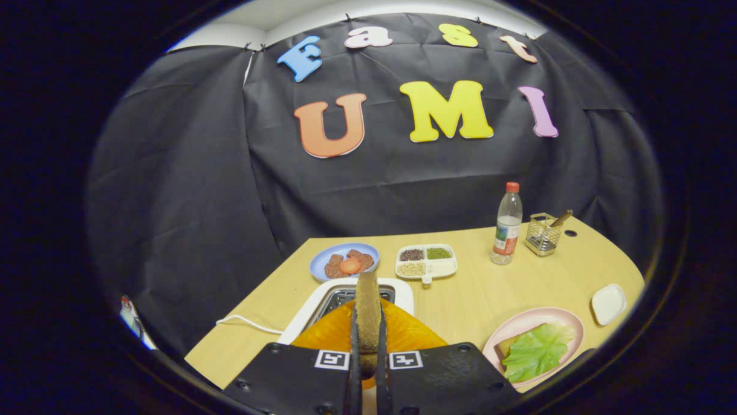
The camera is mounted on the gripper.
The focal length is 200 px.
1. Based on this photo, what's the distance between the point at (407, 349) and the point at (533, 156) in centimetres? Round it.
100 centimetres.
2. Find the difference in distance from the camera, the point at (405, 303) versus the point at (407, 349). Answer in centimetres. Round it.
10 centimetres.
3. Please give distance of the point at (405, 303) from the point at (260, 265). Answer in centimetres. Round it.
83 centimetres.
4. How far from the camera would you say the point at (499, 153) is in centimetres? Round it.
67 centimetres.
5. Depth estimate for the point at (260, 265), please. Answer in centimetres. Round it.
77 centimetres.
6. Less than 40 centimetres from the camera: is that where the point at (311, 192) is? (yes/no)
No.
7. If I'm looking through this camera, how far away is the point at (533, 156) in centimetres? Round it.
62 centimetres.
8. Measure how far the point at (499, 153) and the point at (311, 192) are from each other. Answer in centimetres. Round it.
84 centimetres.
